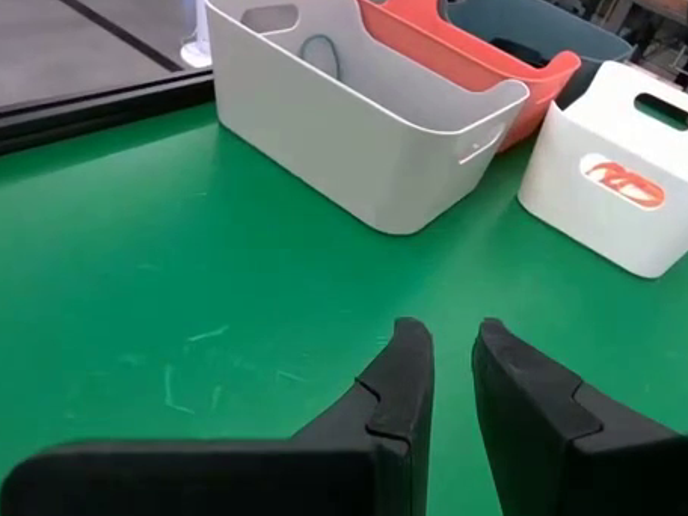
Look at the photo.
Need the farther of the spot at pixel (47, 368) and the spot at pixel (347, 285) from the camera.
the spot at pixel (347, 285)
Where along the depth axis is the spot at pixel (275, 285), counting from the camera? Use cm.
27.2 cm
What is the Euclidean distance between the spot at pixel (62, 272) and the spot at pixel (47, 368)? Use cm.
5.5 cm
So how far is the spot at pixel (613, 157) from the spot at pixel (657, 261)? Use cm.
8.3 cm
Okay, the spot at pixel (613, 157) versus the spot at pixel (62, 272): which one's closer to the camera?
the spot at pixel (62, 272)
From this vantage point, how far off is the spot at pixel (657, 261)? Use cm.
31.5 cm
How far is the spot at pixel (347, 285) located from the spot at pixel (233, 15)? Use cm.
20.8 cm
The spot at pixel (233, 15) — depth? Use cm.
34.6 cm
